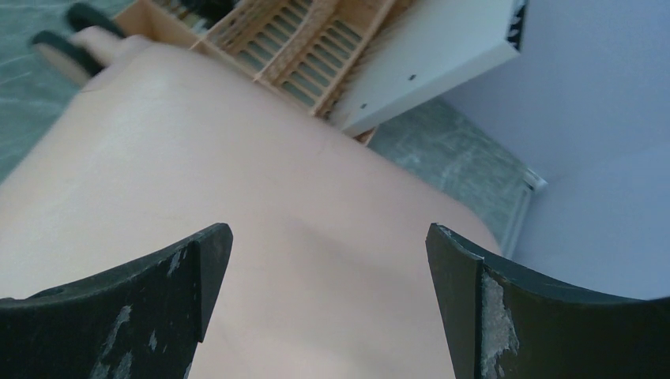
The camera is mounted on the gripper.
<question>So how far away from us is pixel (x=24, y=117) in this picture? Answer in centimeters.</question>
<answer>40.5 centimeters</answer>
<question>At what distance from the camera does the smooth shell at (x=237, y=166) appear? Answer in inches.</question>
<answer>9.6 inches</answer>
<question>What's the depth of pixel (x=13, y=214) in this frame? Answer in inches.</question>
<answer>7.5 inches</answer>
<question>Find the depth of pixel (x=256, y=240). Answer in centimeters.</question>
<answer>23.3 centimeters</answer>
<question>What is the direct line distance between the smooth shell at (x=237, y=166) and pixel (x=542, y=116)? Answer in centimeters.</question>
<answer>54.0 centimeters</answer>
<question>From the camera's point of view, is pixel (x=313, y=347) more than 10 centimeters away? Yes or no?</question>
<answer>Yes</answer>
